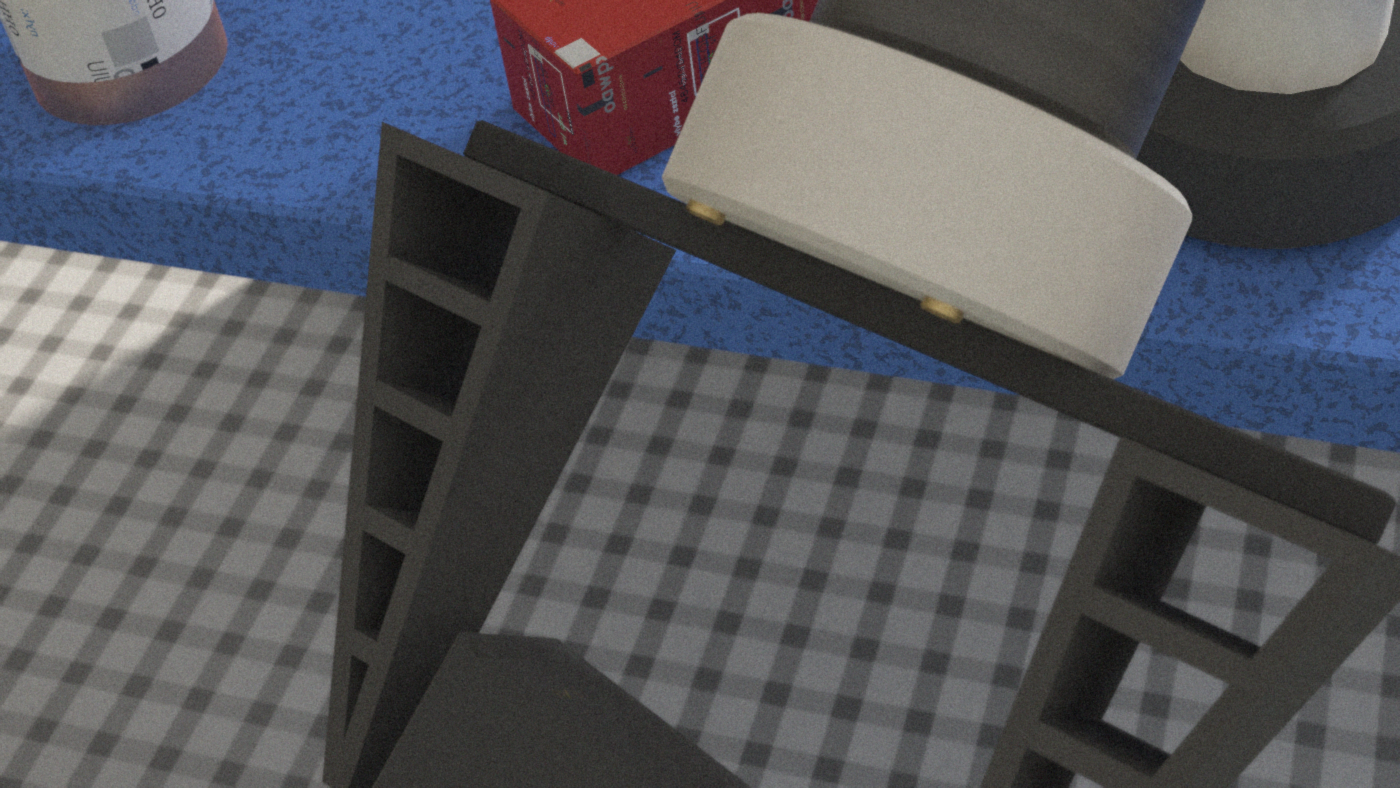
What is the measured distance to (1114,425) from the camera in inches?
8.94

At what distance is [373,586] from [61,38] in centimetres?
30.2

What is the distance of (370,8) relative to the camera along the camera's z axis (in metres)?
0.563

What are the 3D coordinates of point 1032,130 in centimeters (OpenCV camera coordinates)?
(3.7, -2.9, 21.5)

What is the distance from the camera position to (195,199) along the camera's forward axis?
512 mm

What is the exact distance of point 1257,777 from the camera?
1273mm

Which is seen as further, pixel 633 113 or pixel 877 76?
pixel 633 113

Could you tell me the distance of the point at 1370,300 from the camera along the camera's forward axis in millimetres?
442

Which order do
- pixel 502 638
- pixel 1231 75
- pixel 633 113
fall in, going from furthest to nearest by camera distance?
pixel 633 113 > pixel 1231 75 > pixel 502 638

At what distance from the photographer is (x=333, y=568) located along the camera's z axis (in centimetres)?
147.6

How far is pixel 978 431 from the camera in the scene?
1505 millimetres

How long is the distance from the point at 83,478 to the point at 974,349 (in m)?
1.437

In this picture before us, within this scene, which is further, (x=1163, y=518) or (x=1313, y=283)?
(x=1313, y=283)

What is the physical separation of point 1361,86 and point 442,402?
0.262m

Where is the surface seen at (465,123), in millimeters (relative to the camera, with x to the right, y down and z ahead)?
(-63, -73, 521)

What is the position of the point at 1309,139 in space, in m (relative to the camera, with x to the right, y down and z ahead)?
(0.136, -0.057, 0.431)

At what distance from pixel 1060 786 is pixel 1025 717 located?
0.023 metres

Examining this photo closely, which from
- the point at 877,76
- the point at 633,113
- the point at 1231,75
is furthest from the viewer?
the point at 633,113

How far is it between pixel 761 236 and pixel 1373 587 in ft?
0.291

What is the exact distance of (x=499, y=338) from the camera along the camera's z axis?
255 millimetres

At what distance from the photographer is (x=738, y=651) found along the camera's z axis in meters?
1.385

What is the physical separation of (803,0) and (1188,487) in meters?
0.315
